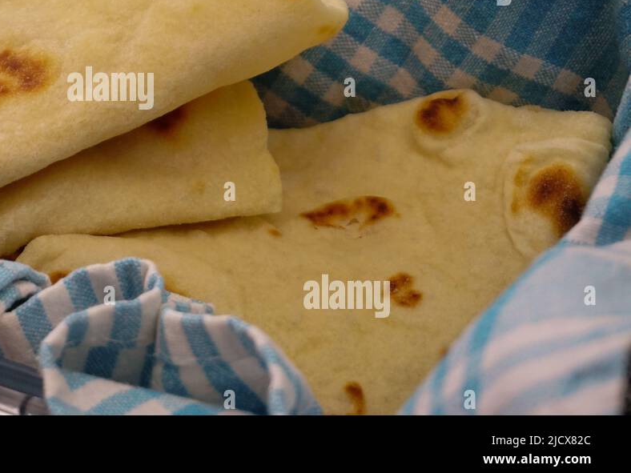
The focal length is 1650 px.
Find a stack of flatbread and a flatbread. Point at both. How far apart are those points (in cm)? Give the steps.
Stack of flatbread: pixel (177, 142), depth ≈ 46.0 cm
Flatbread: pixel (377, 236), depth ≈ 45.9 cm
Gap across the image ≈ 6.2 cm
Depth gap = 46.0 - 45.9 = 0.1 cm
Straight-line distance = √(gap across the image² + depth gap²) = √(6.2² + 0.1²) = 6.2 cm
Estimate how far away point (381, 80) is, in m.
0.497
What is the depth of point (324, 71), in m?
0.501
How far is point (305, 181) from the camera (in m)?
0.481
